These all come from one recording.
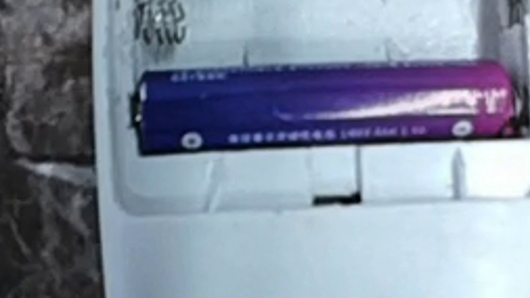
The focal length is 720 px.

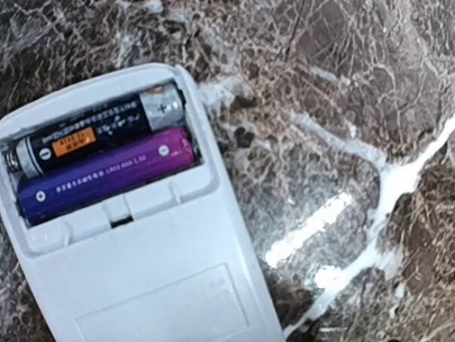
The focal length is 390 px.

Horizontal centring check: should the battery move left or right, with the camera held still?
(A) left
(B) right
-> (B)
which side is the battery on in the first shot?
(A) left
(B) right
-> (B)
